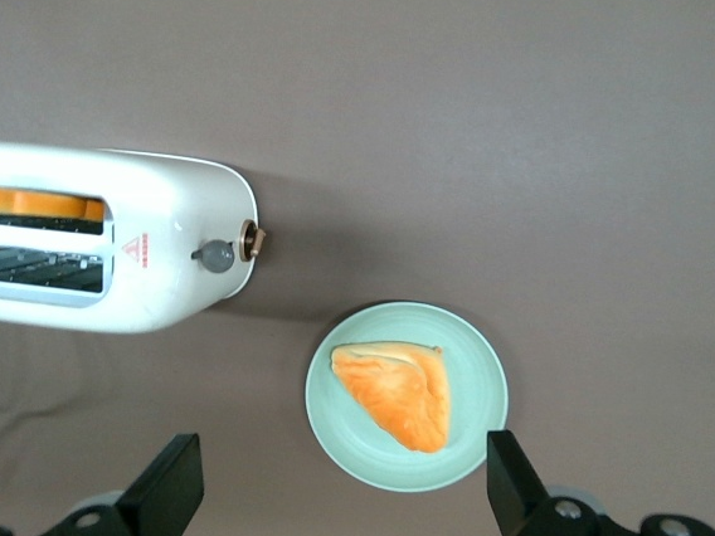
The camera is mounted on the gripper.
depth reading for the toaster button seen at (x=214, y=257) = 35.0 cm
distance from camera to the surface at (x=208, y=35) = 46.8 cm
distance from camera to the surface at (x=263, y=130) = 47.5 cm
